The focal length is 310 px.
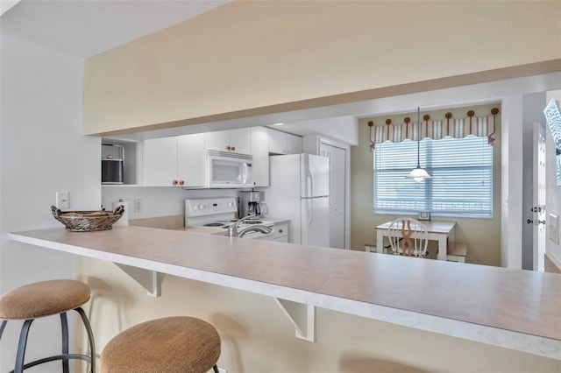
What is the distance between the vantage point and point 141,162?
8.02ft

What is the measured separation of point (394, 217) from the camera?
5.21 m

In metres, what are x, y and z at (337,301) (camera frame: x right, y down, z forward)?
(0.13, 0.27, 0.74)

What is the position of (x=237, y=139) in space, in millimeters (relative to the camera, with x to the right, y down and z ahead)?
(-461, -509, 3412)

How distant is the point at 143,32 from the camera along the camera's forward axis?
1.62 metres

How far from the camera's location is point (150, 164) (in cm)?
251

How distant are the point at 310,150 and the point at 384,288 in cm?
375

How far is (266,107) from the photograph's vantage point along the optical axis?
1.24 m

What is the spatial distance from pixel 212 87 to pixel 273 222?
2.26m

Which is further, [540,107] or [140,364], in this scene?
[540,107]

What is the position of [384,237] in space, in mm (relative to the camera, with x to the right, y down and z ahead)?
(1520, 750, 4602)

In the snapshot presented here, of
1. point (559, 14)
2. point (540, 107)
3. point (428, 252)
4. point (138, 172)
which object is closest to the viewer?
point (559, 14)

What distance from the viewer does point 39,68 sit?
178 centimetres

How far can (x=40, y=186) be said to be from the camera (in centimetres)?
179

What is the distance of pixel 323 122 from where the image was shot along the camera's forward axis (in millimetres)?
4184

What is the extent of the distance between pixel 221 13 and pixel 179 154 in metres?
1.62

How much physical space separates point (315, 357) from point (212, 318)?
548 millimetres

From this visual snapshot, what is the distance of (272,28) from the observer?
47.7 inches

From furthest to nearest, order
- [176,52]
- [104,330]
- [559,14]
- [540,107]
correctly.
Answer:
[540,107], [104,330], [176,52], [559,14]

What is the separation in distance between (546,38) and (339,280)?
31.8 inches

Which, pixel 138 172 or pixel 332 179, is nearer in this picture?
pixel 138 172

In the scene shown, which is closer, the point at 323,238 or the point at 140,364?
the point at 140,364

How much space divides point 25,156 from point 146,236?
0.85 m
